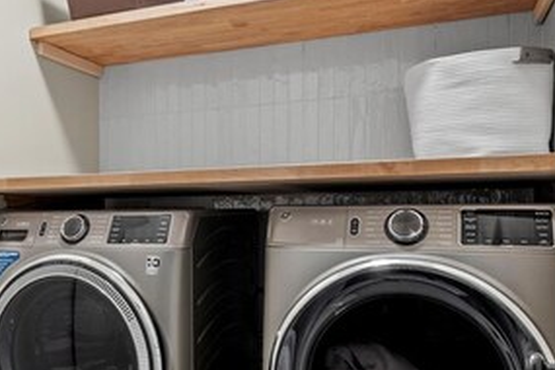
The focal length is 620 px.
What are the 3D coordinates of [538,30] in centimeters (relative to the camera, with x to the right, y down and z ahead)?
(80, -48, 215)

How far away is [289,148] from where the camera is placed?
7.71 ft

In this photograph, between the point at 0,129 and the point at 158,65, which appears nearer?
the point at 0,129

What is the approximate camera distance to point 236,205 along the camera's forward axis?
2.31 metres

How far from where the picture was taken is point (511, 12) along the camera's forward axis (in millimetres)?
2158

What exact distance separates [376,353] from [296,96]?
42.5 inches

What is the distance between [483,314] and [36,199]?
141 centimetres

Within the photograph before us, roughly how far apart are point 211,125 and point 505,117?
1.08 m

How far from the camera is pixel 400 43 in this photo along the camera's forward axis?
227 cm

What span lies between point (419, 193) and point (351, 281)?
719 mm

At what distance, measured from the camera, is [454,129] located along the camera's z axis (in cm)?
181

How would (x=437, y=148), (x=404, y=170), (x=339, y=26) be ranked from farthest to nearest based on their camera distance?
1. (x=339, y=26)
2. (x=437, y=148)
3. (x=404, y=170)

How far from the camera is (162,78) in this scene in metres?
2.48

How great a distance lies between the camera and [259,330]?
2.17 m

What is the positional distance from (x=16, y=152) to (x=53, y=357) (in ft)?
2.36

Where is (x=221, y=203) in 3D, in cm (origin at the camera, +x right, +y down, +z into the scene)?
(-22, 7, 233)

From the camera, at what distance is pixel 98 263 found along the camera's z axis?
1621 millimetres

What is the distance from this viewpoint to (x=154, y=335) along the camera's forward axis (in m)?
1.57

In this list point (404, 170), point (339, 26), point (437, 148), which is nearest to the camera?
point (404, 170)

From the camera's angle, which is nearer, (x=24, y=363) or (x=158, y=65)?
(x=24, y=363)

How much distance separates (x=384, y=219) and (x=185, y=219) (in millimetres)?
511

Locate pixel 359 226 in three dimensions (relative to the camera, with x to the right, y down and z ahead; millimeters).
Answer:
(189, 104, 1558)
